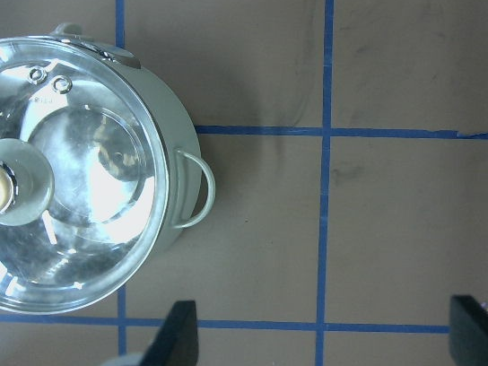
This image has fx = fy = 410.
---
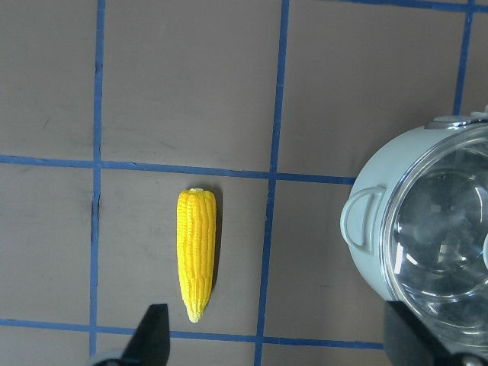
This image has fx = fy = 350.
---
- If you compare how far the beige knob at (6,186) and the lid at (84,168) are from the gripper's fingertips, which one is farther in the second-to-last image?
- The lid
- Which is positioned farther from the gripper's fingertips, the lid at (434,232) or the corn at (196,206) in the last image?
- The lid
